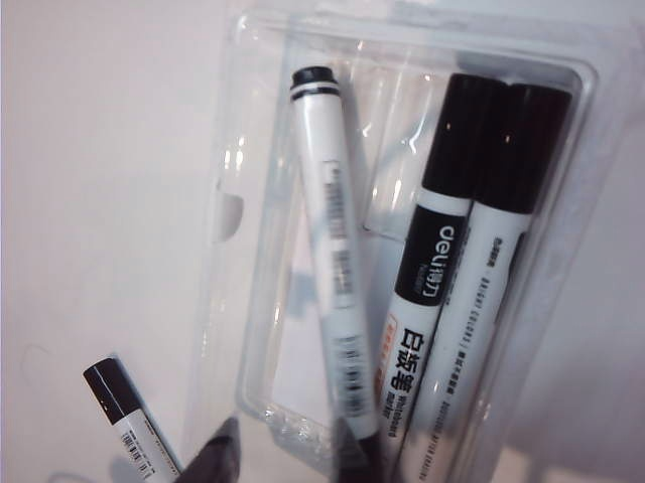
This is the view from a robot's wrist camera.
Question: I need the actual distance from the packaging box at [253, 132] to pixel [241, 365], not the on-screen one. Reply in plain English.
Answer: Just about 9.8 centimeters.

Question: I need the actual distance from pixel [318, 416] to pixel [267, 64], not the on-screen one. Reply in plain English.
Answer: Just about 13.3 centimeters.

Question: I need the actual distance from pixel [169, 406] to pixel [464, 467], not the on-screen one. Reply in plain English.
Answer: Just about 14.6 centimeters.

